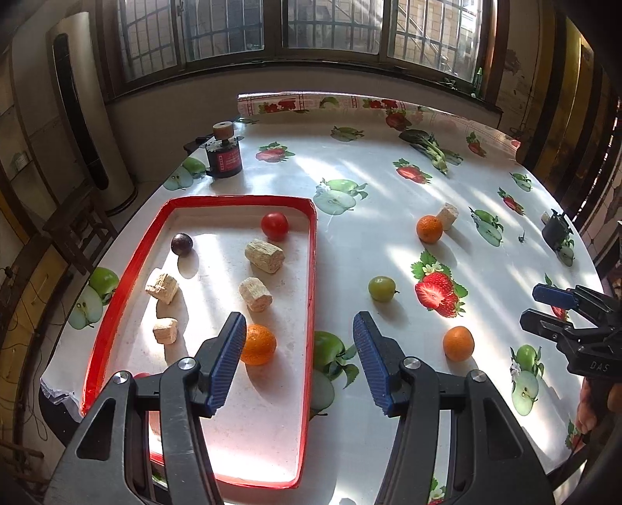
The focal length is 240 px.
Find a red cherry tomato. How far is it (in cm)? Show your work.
Pixel: (275, 225)
Endpoints: (261, 226), (288, 226)
Apparent span = 288 − 261 = 27 px
Actual span ≈ 3.2 cm
Depth = focal length × actual span ÷ apparent span = 240 × 3.2 ÷ 27 = 28.4 cm
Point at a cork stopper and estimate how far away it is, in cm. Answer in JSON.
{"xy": [223, 130], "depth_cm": 32.7}
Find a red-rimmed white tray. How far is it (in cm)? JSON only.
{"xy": [255, 437], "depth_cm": 14.9}
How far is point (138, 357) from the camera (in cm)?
18.3
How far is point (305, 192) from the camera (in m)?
0.352
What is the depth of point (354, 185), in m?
0.364
